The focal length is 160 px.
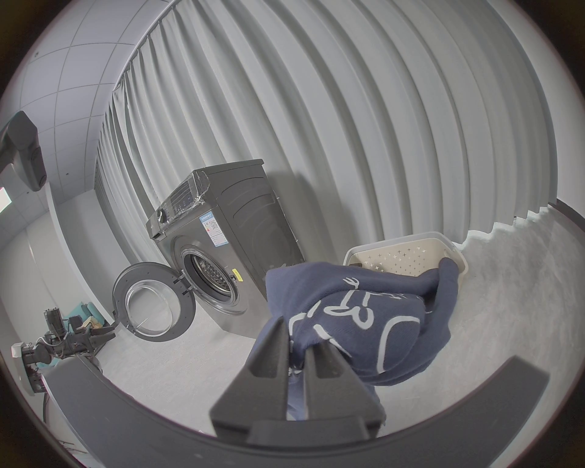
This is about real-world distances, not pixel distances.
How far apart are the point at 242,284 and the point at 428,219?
1.016 metres

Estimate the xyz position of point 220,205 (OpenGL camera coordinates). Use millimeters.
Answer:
(-226, 88, -463)

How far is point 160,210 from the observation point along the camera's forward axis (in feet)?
1.700

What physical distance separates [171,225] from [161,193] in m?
1.167

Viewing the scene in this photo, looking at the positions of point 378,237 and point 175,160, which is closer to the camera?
point 378,237

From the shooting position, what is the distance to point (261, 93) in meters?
0.713

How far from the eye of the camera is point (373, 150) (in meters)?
0.703

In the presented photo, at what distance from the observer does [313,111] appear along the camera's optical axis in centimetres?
71.8

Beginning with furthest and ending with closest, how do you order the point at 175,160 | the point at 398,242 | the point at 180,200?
the point at 175,160 > the point at 398,242 > the point at 180,200

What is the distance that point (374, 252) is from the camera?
1.991 ft

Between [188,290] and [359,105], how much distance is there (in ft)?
4.240

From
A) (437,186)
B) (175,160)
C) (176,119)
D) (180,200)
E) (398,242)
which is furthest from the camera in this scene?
(175,160)

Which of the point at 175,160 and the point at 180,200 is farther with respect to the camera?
the point at 175,160

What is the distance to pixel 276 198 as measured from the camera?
79.3cm

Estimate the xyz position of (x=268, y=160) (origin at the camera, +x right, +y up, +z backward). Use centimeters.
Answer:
(-14.1, 42.5, -86.3)

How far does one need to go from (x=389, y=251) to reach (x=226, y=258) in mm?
621

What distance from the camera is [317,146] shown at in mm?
813

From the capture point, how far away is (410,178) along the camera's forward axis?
0.695 meters

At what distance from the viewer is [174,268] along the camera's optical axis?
29.06 inches

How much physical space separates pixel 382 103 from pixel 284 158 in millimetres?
612

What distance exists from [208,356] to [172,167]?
1490 mm

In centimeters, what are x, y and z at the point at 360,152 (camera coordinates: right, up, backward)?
(35.0, 42.4, -73.9)

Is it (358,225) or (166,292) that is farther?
(358,225)
